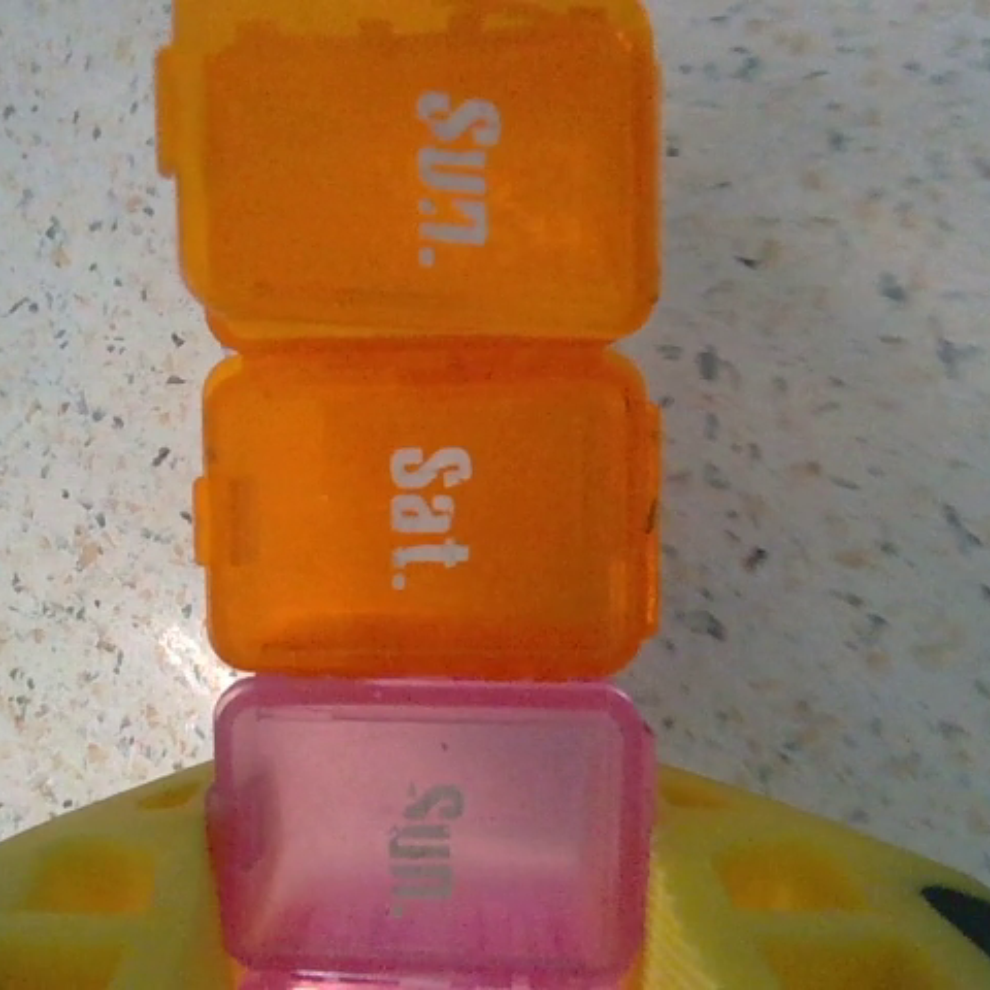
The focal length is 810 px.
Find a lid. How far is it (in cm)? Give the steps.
Pixel: (407, 826)
Endpoints: (208, 829), (647, 837)
Size in pixels = sqrt((647 - 208)**2 + (837 - 829)**2) = 439 px
Real size ~ 3.9 cm
Depth = focal length * real size / size in pixels = 810 * 3.9 / 439 = 7.2 cm
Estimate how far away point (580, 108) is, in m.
0.07
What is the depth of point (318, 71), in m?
0.07
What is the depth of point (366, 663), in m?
0.07
